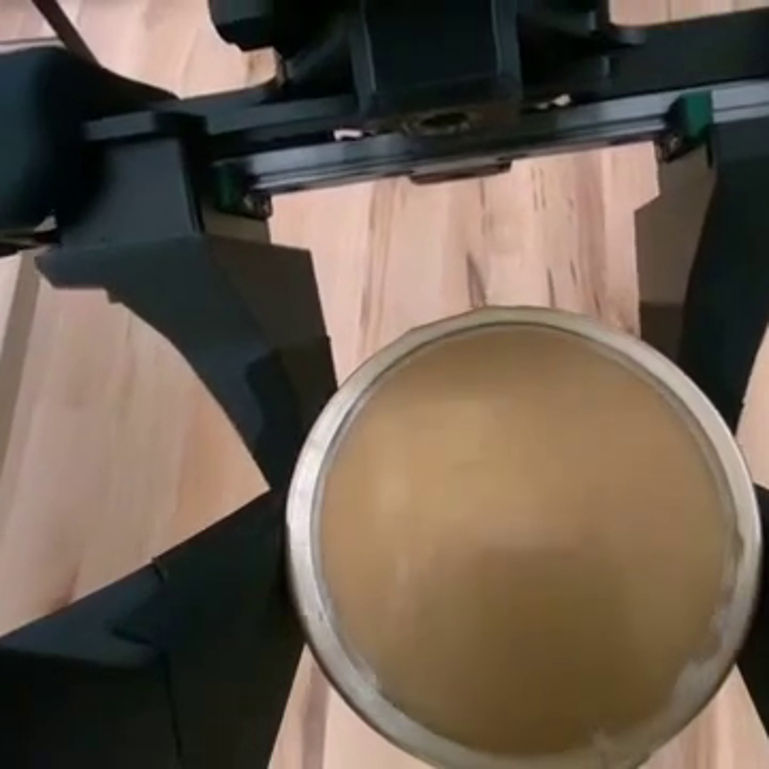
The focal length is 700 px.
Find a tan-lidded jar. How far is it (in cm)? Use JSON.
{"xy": [526, 535], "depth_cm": 8.7}
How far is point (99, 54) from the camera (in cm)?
47.3
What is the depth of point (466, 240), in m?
0.395
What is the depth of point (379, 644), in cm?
8.3
